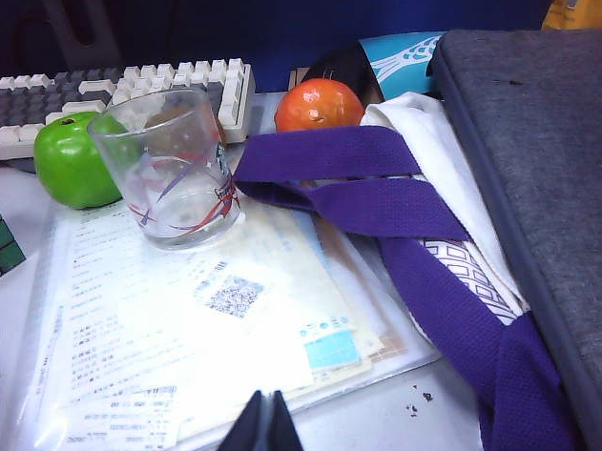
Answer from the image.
1. How far does the purple-strapped bag @ (406, 215) sit from the plastic sleeve @ (178, 331)?
A: 3 cm B: 7 cm C: 15 cm D: 1 cm
C
2. Give the depth of the purple-strapped bag @ (406, 215) relative to the camera.
A: 24 cm B: 17 cm
A
3. What depth would a depth sensor at the camera report for the plastic sleeve @ (178, 331)?
A: 25 cm B: 17 cm C: 7 cm D: 11 cm
A
